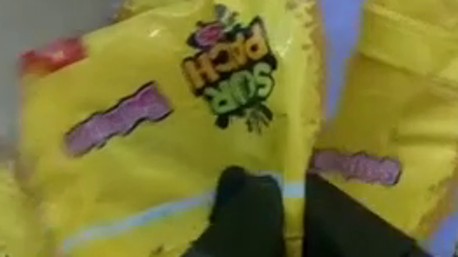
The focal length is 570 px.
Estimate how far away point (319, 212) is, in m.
0.086
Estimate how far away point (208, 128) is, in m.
0.100
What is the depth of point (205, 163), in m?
0.101
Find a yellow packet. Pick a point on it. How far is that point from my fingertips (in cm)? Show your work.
Where the fingertips would meet: at (288, 197), depth ≈ 11.0 cm
Yellow packet: at (189, 93), depth ≈ 10.0 cm
Forward = object depth − fingertip depth = 10.0 − 11.0 = -1.0 cm
Right of the fingertips ≈ -1.8 cm
Down from the fingertips ≈ -2.0 cm
Total distance = √(forward² + right² + down²) = √((-1.0)² + (-1.8)² + (-2.0)²) = 2.9 cm
